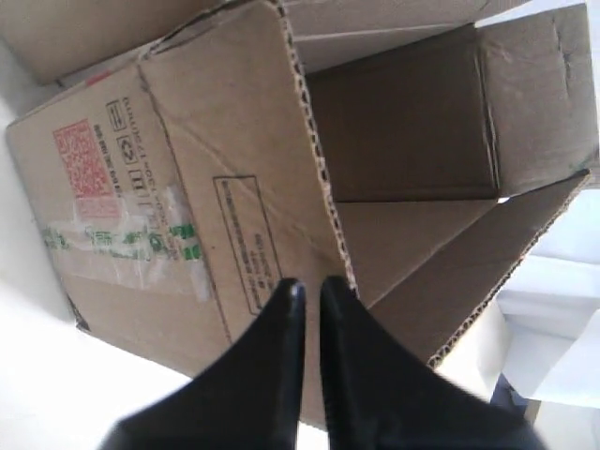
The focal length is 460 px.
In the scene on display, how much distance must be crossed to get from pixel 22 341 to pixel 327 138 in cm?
29.3

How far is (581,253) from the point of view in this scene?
0.625 metres

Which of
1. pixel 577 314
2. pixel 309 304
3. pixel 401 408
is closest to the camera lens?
pixel 401 408

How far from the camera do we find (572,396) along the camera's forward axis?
73.7 cm

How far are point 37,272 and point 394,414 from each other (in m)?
0.299

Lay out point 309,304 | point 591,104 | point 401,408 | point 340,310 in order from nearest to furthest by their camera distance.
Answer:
1. point 401,408
2. point 340,310
3. point 309,304
4. point 591,104

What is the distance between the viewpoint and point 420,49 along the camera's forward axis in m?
0.369

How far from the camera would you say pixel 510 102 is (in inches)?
13.76

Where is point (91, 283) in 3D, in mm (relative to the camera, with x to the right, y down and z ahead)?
(-118, 44, 265)

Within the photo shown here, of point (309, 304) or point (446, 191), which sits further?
point (446, 191)

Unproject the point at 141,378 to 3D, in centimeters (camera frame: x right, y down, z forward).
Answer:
(-12.0, 13.0, 35.3)

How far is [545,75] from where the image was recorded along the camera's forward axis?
0.338 metres

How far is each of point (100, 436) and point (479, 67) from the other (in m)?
0.384

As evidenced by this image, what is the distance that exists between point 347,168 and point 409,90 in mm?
92

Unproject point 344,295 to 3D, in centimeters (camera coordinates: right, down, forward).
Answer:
(1.0, 2.0, 10.3)

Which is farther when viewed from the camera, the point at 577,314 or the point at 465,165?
the point at 577,314

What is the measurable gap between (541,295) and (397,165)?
473 millimetres

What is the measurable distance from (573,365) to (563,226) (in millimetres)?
255

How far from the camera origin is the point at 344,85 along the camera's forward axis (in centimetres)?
41.9

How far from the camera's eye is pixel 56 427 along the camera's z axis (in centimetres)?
30.7

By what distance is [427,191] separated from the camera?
1.297ft

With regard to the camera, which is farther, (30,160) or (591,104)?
(591,104)

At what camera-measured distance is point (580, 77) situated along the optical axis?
331 millimetres
